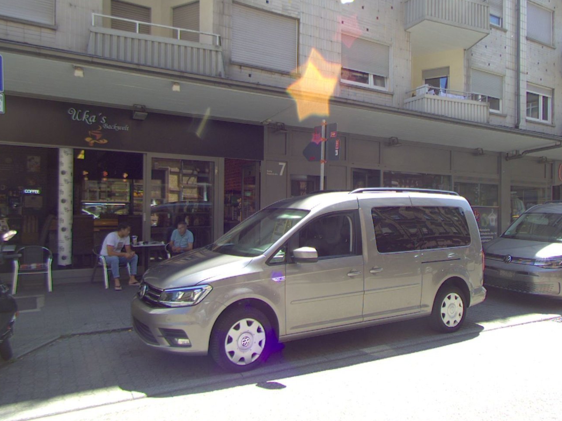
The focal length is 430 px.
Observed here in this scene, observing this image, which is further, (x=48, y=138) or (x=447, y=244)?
(x=48, y=138)

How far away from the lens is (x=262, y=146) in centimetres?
1025

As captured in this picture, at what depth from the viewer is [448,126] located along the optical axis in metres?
11.2

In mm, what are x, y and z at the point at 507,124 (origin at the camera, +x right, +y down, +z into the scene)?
(7621, -2781, 14064)

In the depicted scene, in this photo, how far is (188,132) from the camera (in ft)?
30.7

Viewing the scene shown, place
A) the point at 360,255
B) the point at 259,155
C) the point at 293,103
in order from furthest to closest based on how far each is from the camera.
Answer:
the point at 259,155
the point at 293,103
the point at 360,255

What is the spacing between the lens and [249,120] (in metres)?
10.1

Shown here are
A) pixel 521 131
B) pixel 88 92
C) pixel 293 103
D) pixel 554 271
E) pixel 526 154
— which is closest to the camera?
pixel 554 271

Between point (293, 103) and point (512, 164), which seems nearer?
point (293, 103)

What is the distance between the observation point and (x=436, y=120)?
1047 cm

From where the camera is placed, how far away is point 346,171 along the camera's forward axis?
11443mm

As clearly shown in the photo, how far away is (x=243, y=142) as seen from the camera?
1001 cm

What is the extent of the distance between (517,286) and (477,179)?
6.15 meters

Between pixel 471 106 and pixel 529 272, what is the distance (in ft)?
19.0

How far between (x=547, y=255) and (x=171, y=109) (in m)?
7.77

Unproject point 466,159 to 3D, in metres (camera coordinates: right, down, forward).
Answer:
(6.09, -1.62, 13.76)

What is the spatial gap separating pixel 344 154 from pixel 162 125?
3.94 metres

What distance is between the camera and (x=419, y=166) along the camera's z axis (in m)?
12.7

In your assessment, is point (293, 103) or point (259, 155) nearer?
point (293, 103)

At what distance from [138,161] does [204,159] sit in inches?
301

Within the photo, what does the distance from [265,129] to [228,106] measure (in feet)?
4.82

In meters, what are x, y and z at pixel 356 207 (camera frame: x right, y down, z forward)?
(0.90, -0.04, 5.06)

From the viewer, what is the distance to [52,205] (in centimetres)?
1272
